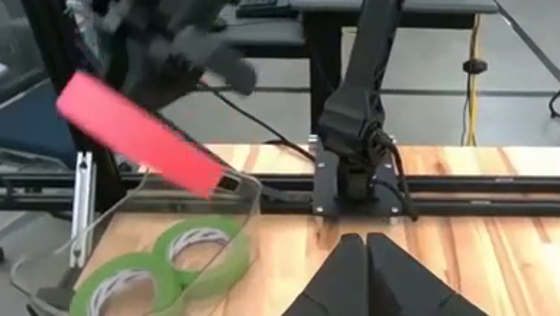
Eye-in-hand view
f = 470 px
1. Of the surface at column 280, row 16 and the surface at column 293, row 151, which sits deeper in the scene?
The surface at column 280, row 16
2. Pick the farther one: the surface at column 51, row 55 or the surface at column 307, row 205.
The surface at column 307, row 205
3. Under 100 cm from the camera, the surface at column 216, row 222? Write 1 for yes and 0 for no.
1
